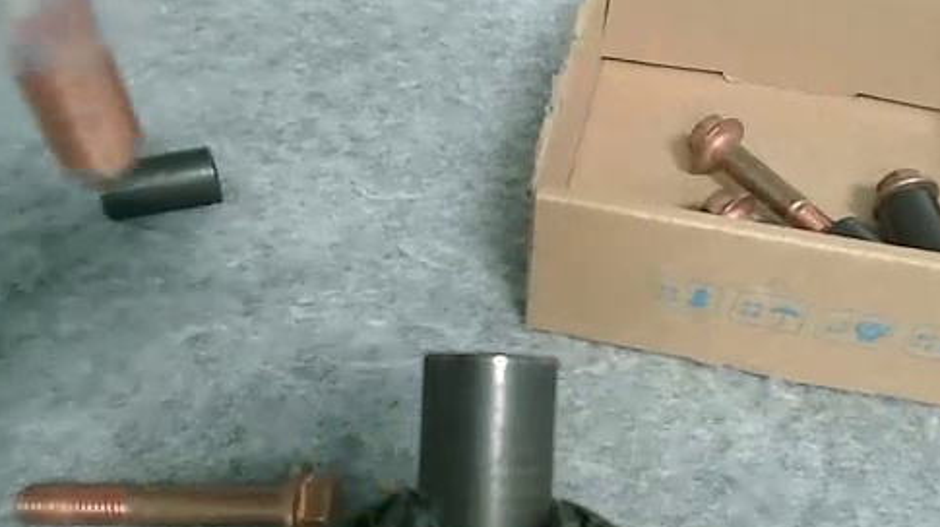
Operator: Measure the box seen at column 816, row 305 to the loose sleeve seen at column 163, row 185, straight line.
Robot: Approximately 0.192 m.
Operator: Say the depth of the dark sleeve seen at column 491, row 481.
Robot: Approximately 0.123 m.
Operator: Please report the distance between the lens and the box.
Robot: Approximately 0.219 m.
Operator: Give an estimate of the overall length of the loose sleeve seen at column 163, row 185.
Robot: Approximately 0.034 m.
